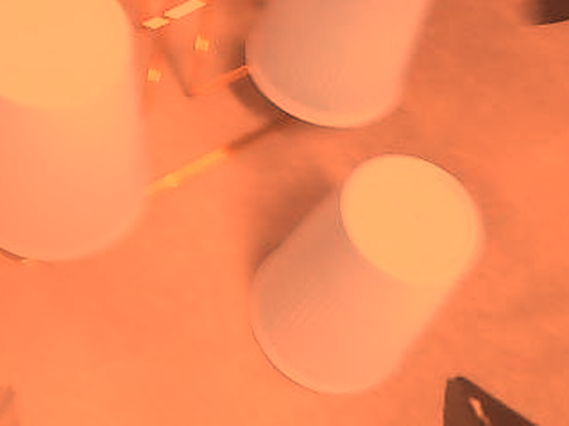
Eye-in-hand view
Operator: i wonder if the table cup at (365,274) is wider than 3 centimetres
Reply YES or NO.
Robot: YES
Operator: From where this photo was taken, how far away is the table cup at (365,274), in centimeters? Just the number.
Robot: 31
